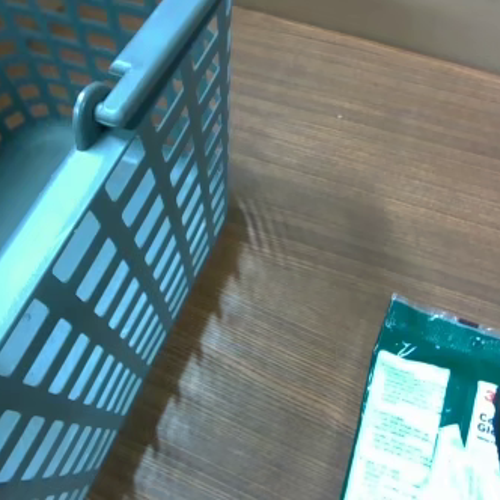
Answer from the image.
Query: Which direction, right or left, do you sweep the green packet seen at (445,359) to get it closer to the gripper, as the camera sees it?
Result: Left
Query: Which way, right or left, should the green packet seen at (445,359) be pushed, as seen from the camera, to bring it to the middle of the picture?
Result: Left
